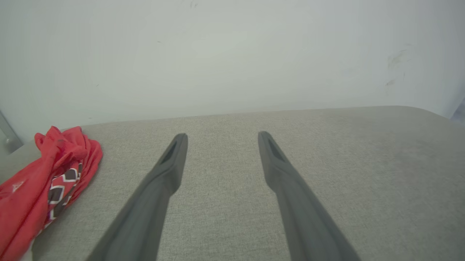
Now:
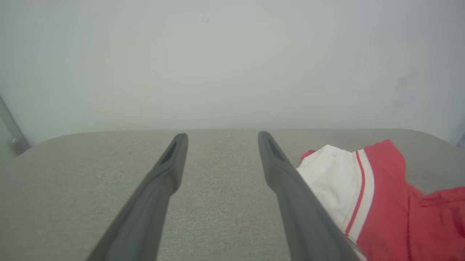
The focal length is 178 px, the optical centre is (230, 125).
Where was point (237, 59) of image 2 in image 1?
[229, 44]
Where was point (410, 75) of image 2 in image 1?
[404, 54]
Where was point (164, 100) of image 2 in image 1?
[158, 90]
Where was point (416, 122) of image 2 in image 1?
[411, 102]
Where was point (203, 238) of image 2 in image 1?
[204, 217]
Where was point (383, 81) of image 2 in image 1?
[378, 61]
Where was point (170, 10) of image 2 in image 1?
out of view
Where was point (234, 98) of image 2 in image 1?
[228, 85]
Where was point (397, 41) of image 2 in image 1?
[390, 19]
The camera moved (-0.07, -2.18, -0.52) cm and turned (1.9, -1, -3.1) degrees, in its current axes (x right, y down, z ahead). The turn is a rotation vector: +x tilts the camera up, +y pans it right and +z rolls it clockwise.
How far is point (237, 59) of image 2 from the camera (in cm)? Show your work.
Same point in image 1: (229, 44)
Lens distortion: small
With the camera's turn undone = (229, 44) rotated by (-1.9, 1, 3.1) degrees = (236, 51)
Disparity in y = 51 − 59 = -8 px, too small to triangulate
Estimated depth ≈ 53.0 cm
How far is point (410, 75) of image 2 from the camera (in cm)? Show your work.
Same point in image 1: (404, 54)
Lens distortion: too large to triangulate
Estimated depth ≈ 60.6 cm
